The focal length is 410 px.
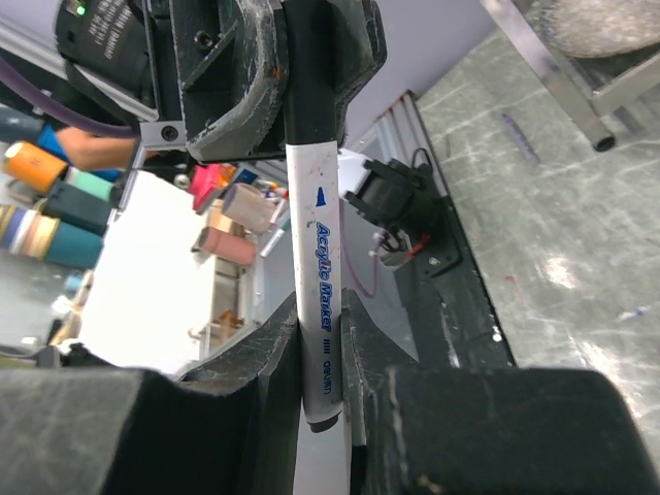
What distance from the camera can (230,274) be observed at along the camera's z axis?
2.785m

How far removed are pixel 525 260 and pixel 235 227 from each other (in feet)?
3.012

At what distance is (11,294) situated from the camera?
91.52 inches

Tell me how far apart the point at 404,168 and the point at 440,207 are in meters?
0.102

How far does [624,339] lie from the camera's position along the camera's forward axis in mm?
378

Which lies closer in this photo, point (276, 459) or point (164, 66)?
point (276, 459)

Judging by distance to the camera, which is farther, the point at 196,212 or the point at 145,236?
the point at 145,236

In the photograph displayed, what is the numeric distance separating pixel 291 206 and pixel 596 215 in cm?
44.4

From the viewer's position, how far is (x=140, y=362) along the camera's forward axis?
243.1 cm

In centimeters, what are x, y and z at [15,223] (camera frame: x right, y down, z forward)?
(-179.2, -12.1, 223.0)

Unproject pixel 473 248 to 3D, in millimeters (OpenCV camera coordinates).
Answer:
(184, 4, 546)

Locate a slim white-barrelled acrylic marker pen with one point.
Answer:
(315, 217)

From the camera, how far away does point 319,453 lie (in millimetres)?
639

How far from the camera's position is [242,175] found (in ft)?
3.831

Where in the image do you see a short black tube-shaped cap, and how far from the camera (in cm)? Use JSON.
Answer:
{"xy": [308, 124], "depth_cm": 9.0}

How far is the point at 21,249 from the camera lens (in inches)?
89.72

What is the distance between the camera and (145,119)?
0.805 feet

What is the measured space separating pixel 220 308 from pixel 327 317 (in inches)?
105.19

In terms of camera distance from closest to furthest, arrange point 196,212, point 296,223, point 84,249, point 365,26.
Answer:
point 365,26
point 296,223
point 196,212
point 84,249
